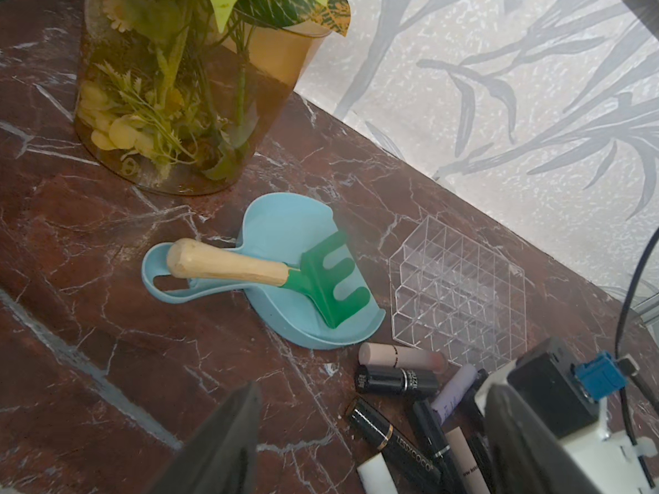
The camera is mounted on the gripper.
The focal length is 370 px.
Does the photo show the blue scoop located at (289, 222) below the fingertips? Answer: No.
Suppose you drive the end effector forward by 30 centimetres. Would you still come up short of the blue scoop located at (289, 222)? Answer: no
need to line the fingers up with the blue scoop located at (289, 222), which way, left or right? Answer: Pretty sure it's left.
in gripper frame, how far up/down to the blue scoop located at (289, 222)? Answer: You'd move 10.0 centimetres down.
